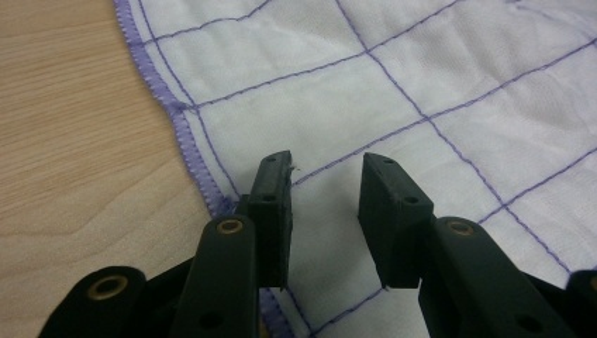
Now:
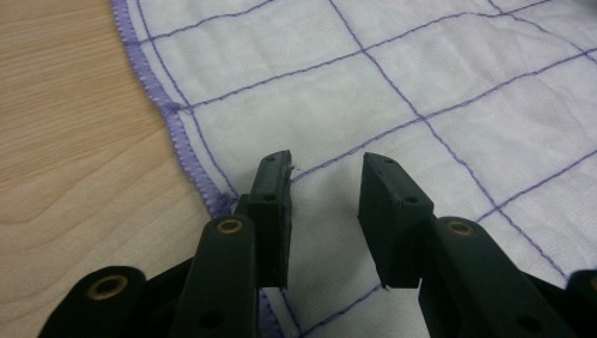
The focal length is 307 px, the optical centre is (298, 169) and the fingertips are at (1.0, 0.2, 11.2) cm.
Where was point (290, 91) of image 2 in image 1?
[295, 91]
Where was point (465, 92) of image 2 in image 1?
[470, 91]
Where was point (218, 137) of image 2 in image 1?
[223, 137]
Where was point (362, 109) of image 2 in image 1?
[367, 110]
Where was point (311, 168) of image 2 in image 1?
[316, 169]
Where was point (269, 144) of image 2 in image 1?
[274, 144]
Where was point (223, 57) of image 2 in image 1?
[227, 58]
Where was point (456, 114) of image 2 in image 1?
[461, 114]
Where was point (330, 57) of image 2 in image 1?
[334, 58]
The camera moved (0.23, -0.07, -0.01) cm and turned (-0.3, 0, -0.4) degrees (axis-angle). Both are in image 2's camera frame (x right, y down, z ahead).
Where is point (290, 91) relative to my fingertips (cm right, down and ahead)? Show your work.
Same point in image 1: (295, 91)
Lens distortion: small
Without the rotation = (295, 91) rotated by (0.3, 0, 0.4) degrees = (296, 89)
Parallax in x = 296 - 290 = 6 px, too small to triangulate
Depth by eye ≈ 13.6 cm
Right of the camera = (x - centre x) · depth / focal length = (290 - 298) · 13.6 / 307 = -0.4 cm
Down from the camera = (y - centre y) · depth / focal length = (91 - 169) · 13.6 / 307 = -3.5 cm
From the fingertips = (right, down, depth) - fingertips = (-0.4, -3.5, 13.6) - (1.0, 0.2, 11.2) = (-1.4, -3.7, 2.4) cm
Would the fingertips close on that exact spot? no
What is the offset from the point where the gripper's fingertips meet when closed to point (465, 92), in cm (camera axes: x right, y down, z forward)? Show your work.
Same point in image 1: (470, 91)
Lens distortion: small
Without the rotation = (470, 91) rotated by (0.3, 0, 0.4) degrees = (471, 90)
Parallax in x = 471 - 465 = 6 px, too small to triangulate
Depth by eye ≈ 14.6 cm
Right of the camera = (x - centre x) · depth / focal length = (465 - 298) · 14.6 / 307 = 7.9 cm
Down from the camera = (y - centre y) · depth / focal length = (92 - 169) · 14.6 / 307 = -3.7 cm
From the fingertips = (right, down, depth) - fingertips = (7.9, -3.7, 14.6) - (1.0, 0.2, 11.2) = (6.9, -3.9, 3.4) cm
Would the fingertips close on that exact spot? no
